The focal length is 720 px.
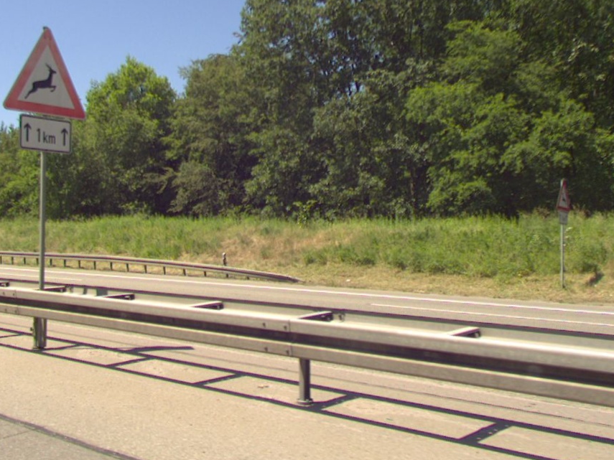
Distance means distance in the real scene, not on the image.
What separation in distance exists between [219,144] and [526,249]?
1235 inches

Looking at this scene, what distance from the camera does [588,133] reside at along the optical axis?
33890mm

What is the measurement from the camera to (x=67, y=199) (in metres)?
57.8

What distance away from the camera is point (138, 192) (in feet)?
196

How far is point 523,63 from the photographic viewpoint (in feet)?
113

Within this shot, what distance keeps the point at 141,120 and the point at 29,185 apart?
11162 millimetres

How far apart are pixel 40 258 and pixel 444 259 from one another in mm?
22971

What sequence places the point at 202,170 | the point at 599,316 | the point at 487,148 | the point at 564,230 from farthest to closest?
the point at 202,170, the point at 487,148, the point at 564,230, the point at 599,316

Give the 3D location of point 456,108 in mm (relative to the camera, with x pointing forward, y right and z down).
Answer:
(35735, 7154, -5776)

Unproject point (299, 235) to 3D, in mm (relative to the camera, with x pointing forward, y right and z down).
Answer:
(34292, -415, 226)

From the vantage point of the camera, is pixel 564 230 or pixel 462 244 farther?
pixel 462 244

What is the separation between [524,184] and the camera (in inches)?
1368

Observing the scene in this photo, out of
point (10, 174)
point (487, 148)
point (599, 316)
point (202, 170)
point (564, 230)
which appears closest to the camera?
point (599, 316)

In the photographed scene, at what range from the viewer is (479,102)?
35.2 meters

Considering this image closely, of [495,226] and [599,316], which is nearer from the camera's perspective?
[599,316]

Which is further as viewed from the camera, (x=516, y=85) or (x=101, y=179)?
(x=101, y=179)

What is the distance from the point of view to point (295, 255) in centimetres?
3240

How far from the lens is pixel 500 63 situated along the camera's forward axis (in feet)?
117

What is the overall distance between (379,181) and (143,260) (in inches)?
561

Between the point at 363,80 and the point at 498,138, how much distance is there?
9942 mm

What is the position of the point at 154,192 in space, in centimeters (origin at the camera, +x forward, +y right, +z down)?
(5787, -1262, -301)

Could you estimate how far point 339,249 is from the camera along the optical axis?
30629mm

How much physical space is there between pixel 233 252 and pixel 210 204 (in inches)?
742
